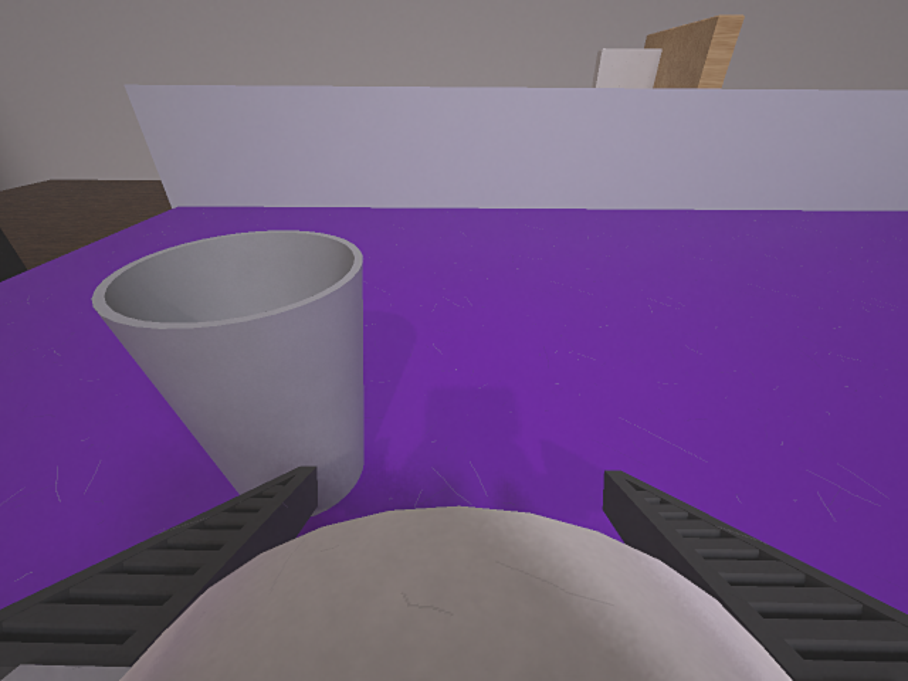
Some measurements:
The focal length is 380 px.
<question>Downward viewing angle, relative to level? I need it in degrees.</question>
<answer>33 degrees.</answer>
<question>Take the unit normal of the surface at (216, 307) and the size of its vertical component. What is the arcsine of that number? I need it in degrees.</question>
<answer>7 degrees.</answer>
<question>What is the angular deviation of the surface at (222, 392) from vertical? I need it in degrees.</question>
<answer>7 degrees.</answer>
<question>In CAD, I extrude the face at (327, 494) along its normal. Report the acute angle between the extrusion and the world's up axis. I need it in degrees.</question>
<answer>83 degrees.</answer>
